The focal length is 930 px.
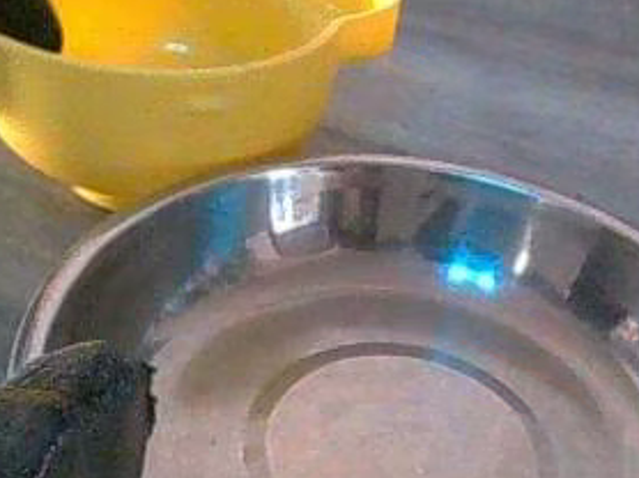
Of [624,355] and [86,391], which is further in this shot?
[624,355]

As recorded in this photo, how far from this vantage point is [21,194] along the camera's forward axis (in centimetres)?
28.4

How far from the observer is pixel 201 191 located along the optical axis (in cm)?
23.6

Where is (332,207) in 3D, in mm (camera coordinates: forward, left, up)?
(254, -4, 8)

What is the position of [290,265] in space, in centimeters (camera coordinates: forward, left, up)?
(24.6, 0.7, -0.7)

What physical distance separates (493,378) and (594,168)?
13.4cm

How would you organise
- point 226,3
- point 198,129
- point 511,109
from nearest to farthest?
point 198,129 → point 226,3 → point 511,109

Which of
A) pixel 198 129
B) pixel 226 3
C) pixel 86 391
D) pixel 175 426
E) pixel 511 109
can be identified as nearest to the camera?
pixel 86 391

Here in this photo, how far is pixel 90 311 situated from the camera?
207 mm

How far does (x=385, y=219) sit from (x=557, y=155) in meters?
0.109

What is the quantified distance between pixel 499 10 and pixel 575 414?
0.924ft

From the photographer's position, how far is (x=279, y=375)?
22.0 cm

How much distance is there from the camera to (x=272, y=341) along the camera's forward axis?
229 millimetres

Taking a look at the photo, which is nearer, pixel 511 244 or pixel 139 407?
pixel 139 407

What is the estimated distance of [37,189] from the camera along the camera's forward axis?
286mm

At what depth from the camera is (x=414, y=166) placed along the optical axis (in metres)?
0.254

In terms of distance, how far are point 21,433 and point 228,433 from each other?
5.27 inches

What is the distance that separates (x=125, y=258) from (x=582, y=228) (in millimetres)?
115

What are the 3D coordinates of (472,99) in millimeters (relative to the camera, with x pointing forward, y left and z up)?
(367, -60, 54)

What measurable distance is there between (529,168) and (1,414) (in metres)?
0.270

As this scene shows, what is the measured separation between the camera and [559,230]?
24.2 centimetres

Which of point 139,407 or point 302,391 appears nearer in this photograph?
point 139,407

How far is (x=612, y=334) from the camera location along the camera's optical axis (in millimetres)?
222
